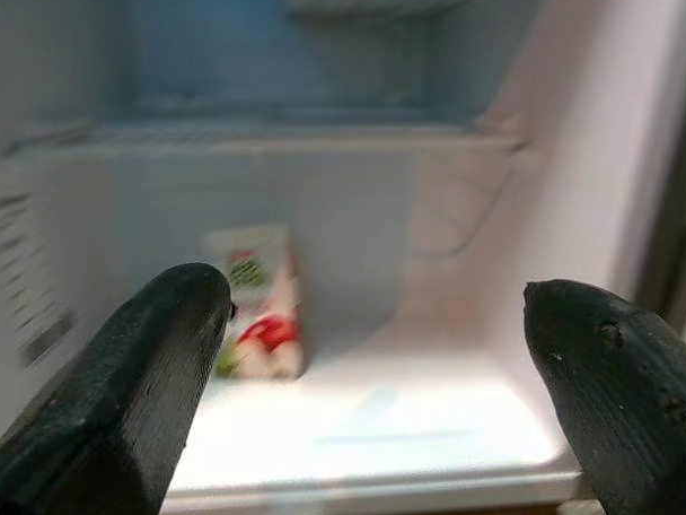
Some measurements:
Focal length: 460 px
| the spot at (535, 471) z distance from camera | 273 mm. |
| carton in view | Yes. |
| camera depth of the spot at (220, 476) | 268 mm. |
